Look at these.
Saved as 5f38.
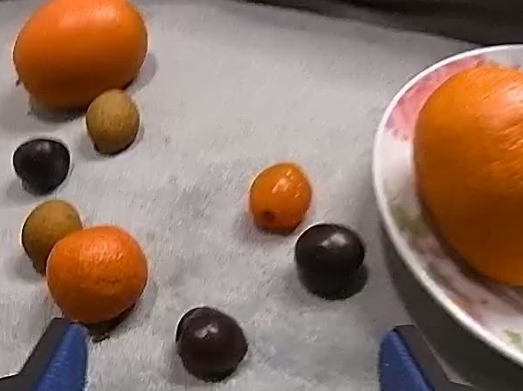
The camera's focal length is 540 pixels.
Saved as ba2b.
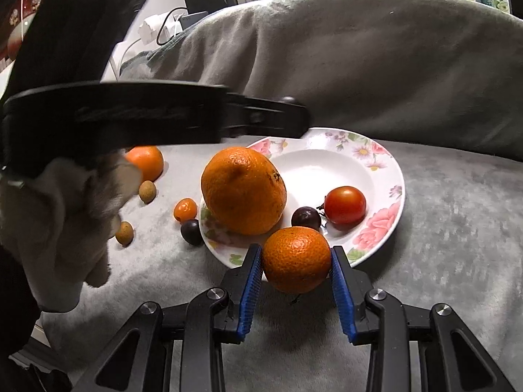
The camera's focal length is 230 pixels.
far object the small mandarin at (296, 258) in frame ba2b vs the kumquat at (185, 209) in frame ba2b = The kumquat
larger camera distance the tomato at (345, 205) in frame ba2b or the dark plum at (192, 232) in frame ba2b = The dark plum
